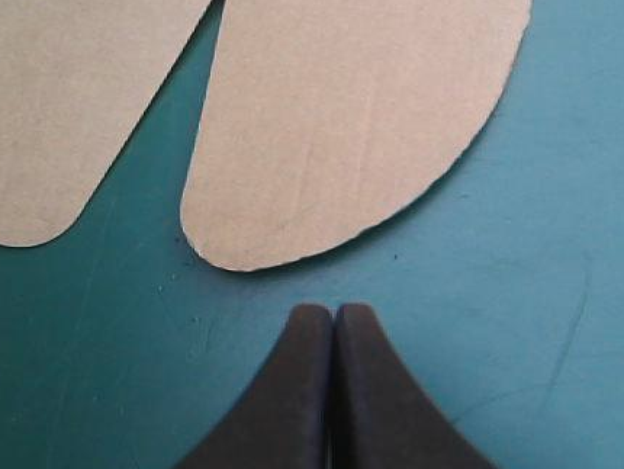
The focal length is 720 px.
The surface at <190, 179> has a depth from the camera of two hundred fourteen millimetres.
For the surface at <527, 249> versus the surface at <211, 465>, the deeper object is the surface at <527, 249>.
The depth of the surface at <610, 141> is two hundred thirteen millimetres.
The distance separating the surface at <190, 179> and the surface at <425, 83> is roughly seventy-seven millimetres.
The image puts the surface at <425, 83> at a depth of two hundred seventeen millimetres.
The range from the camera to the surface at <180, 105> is two hundred twenty-one millimetres.
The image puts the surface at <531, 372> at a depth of two hundred two millimetres.
